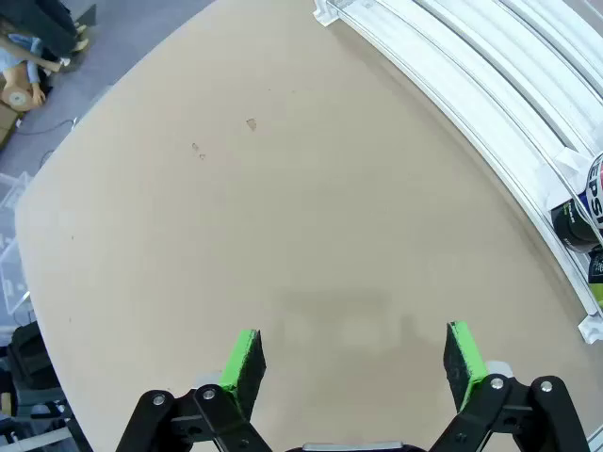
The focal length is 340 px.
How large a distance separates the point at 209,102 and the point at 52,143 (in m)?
2.032

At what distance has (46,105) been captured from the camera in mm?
1776

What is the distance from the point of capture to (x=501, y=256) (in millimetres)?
222

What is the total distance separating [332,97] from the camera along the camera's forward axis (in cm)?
27.4

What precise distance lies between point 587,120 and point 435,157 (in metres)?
0.151

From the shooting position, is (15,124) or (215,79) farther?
(15,124)

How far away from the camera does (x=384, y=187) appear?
25.2cm

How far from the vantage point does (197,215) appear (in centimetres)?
29.0

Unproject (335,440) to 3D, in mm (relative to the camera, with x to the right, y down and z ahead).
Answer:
(28, 165, 233)

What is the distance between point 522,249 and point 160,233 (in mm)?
306

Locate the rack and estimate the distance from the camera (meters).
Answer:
(452, 86), 0.241 meters

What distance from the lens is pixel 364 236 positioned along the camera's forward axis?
0.251m

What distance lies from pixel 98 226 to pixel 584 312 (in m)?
0.462

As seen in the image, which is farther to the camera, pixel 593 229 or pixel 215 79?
pixel 215 79

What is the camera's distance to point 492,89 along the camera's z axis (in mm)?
232

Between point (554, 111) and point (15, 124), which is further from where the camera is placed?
point (15, 124)

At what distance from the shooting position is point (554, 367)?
197 millimetres

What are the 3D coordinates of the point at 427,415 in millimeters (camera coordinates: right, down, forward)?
(95, 140, 219)
